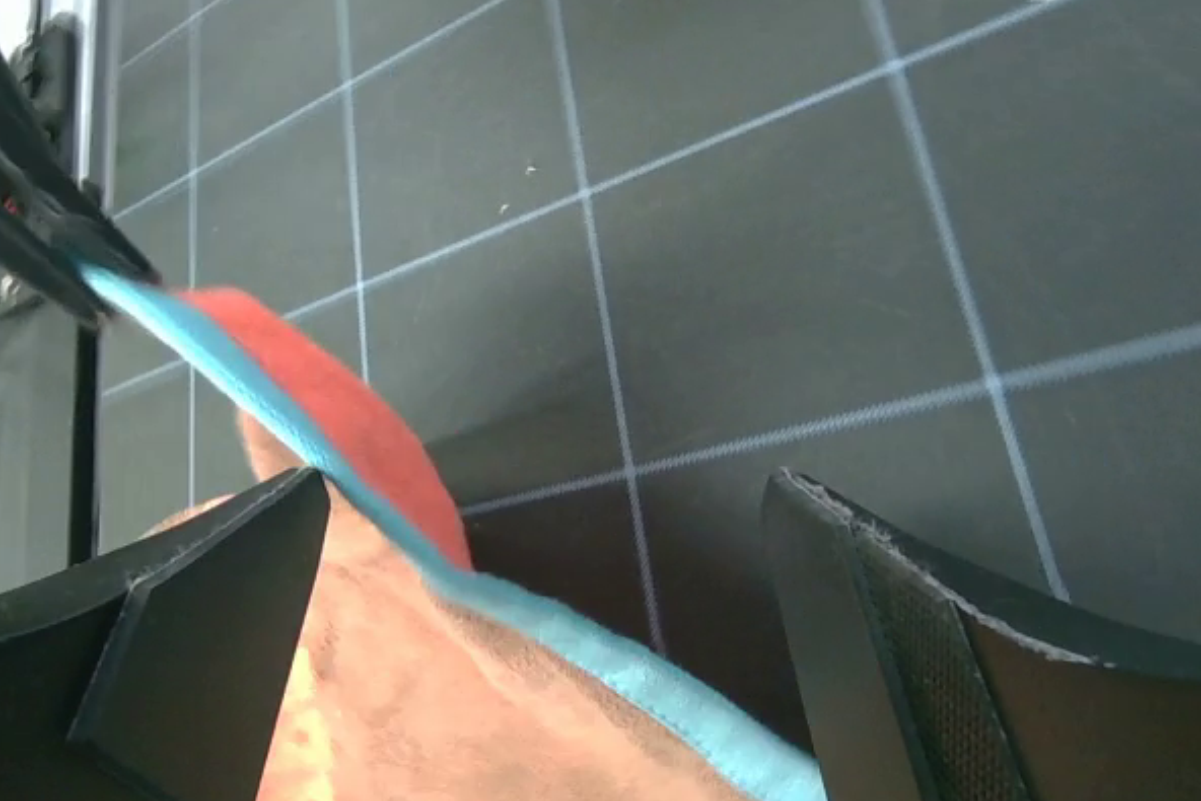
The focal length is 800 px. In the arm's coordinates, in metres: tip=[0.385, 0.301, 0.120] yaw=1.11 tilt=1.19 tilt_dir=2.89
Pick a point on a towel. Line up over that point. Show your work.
Towel: pixel (445, 755)
Going straight down, the gripper lands at: (704, 541)
Offset right in the picture ≈ -0.089 m
Offset up in the picture ≈ -0.066 m
Picture right, in the arm's axes = (cos(yaw), sin(yaw)) = (cos(1.11), sin(1.11)) = (0.445, 0.896)
Picture up, in the arm's axes = (-sin(yaw), cos(yaw)) = (-0.896, 0.445)
Move = offset right × picture right + offset up × picture up = -0.089 × (0.445, 0.896) + (-0.066) × (-0.896, 0.445) = (0.020, -0.109) m
New position = tip + move = (0.385, 0.301) + (0.020, -0.109) = (0.405, 0.192) m
Length of the move = √(0.020² + (-0.109)²) = 0.111 m
Already lined up (within 0.02 m)? 0.111 ≥ 0.02, so no
